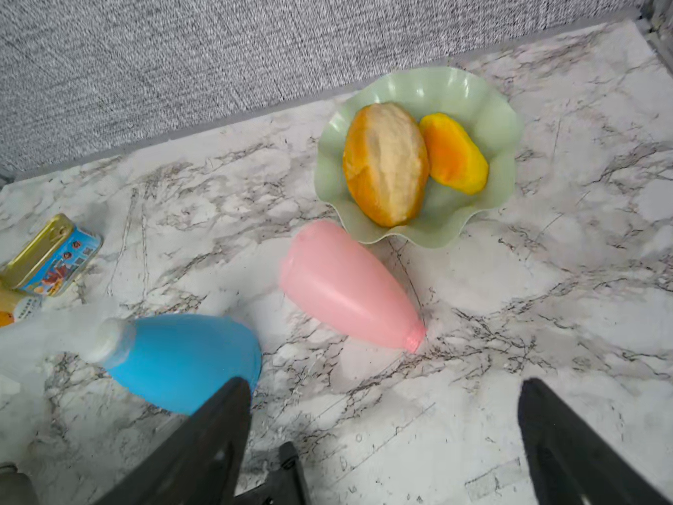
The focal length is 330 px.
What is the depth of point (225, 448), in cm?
8.2
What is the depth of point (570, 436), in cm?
7.2
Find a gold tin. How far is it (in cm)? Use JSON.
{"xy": [53, 253], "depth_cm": 45.1}
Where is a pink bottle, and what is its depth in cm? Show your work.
Location: (345, 283)
Edge pixels: (291, 244), (417, 348)
Span in the image = √((417 - 291)² + (348 - 244)²) = 163 px
True span ≈ 14.7 cm
Depth = focal length × true span / span in the image = 330 × 14.7 / 163 = 29.8 cm
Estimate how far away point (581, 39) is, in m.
0.465
